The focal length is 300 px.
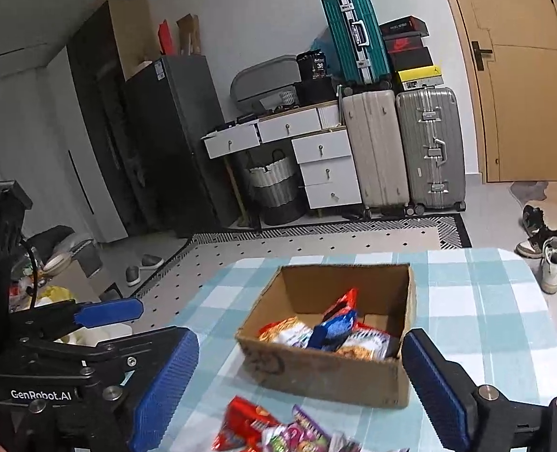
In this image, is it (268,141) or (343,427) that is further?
(268,141)

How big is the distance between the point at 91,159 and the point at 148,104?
1.21 metres

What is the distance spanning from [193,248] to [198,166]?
63.5cm

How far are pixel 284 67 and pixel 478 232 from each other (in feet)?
5.63

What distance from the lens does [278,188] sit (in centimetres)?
203.9

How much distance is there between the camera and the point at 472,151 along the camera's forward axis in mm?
1818

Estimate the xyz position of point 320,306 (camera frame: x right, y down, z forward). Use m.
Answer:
(0.068, 0.129, 0.463)

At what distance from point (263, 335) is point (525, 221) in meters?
1.56

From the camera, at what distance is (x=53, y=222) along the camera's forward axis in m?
2.69

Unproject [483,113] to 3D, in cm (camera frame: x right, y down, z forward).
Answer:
(146.0, -87.4, 166.2)

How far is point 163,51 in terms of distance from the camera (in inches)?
81.97

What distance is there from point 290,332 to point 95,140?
10.214ft

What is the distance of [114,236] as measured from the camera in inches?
121.78

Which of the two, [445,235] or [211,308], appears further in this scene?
[445,235]

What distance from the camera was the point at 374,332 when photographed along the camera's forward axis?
33.9 centimetres

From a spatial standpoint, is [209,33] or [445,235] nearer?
[445,235]

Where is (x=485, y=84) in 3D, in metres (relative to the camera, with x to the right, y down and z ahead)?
(1.443, -1.072, 1.561)

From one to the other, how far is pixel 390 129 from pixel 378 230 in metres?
0.60

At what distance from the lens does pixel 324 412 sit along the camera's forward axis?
303 mm

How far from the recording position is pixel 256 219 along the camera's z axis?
2277 millimetres

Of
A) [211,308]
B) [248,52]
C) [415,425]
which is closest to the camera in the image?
[415,425]

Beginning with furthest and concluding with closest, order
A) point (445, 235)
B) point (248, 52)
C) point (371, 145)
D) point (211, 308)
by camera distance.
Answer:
point (248, 52) → point (371, 145) → point (445, 235) → point (211, 308)

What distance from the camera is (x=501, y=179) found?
179.8 cm
